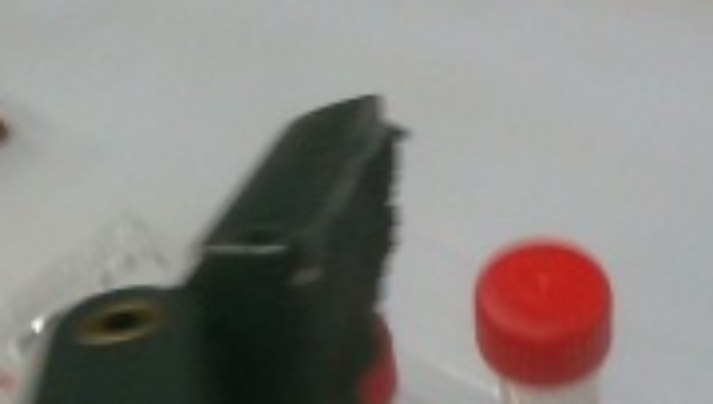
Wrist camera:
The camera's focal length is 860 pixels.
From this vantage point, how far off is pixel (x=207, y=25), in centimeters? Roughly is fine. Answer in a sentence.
The distance from the camera to pixel (x=207, y=25) is 47 centimeters.
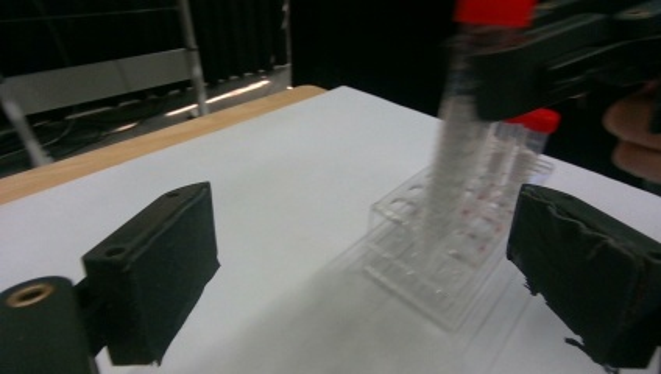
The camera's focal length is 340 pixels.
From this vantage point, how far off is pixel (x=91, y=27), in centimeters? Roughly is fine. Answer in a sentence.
The distance from the camera to pixel (x=91, y=27) is 161 centimeters.
